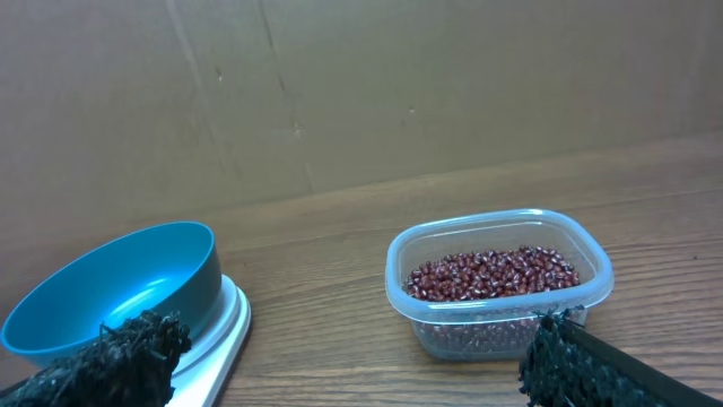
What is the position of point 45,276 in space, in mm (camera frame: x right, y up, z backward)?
(-502, -120, -582)

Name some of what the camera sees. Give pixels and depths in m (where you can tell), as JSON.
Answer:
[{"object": "cardboard wall", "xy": [362, 91], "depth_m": 0.572}, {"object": "clear tub", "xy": [498, 312]}, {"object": "scale", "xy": [220, 329], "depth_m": 0.326}, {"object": "bowl", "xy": [113, 287], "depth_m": 0.374}]

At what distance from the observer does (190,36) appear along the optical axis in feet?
1.83

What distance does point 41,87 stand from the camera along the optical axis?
606 mm

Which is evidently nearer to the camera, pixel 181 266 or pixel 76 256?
pixel 181 266

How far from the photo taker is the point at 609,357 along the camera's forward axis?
70 millimetres

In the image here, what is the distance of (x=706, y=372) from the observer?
239 mm

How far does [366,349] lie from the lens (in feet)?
1.04

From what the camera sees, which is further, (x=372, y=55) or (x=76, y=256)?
(x=76, y=256)

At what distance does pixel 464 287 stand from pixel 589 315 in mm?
108

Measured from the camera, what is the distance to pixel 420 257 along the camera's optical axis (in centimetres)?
33.9

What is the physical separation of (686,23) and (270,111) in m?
0.61

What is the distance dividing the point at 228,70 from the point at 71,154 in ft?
1.14

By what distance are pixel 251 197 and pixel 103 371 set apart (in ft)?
2.02

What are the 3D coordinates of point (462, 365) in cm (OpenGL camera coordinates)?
(8.1, -12.7, -28.3)

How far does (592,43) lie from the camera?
51.7cm

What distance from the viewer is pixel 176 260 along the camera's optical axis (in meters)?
0.39

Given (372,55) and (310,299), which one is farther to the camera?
(372,55)
